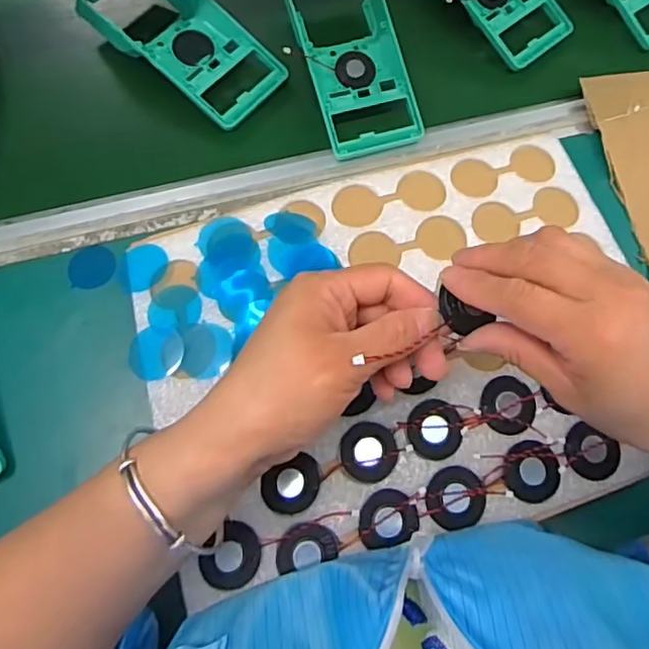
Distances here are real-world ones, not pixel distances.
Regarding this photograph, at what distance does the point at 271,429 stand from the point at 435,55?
42.9cm

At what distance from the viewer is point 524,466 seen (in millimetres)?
342

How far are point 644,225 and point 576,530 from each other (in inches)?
9.49

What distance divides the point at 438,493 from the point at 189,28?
445 mm

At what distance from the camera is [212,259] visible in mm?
393

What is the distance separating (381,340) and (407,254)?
0.139m

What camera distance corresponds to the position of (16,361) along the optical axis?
0.444 m

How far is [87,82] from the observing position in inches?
20.87

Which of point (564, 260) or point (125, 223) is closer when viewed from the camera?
point (564, 260)

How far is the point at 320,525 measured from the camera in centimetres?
34.6

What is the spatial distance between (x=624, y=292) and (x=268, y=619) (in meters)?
0.206

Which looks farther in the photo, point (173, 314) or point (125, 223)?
point (125, 223)

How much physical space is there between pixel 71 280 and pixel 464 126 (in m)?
0.345

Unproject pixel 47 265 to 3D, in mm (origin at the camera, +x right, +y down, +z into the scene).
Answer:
(-211, -49, 468)

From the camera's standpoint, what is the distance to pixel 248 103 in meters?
0.493

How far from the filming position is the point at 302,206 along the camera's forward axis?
1.313 ft

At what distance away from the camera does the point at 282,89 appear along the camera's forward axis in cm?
50.6

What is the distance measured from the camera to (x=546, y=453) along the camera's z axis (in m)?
0.344

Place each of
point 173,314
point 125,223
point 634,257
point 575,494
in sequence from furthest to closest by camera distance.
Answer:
point 125,223, point 634,257, point 173,314, point 575,494

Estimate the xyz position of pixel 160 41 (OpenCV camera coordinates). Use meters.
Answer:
(-0.150, -0.259, 0.514)

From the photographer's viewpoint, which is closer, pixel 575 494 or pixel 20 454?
pixel 575 494

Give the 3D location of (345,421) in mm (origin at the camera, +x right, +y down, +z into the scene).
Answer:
(14, 56, 358)

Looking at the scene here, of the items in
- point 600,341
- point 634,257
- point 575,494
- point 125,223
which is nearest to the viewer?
point 600,341
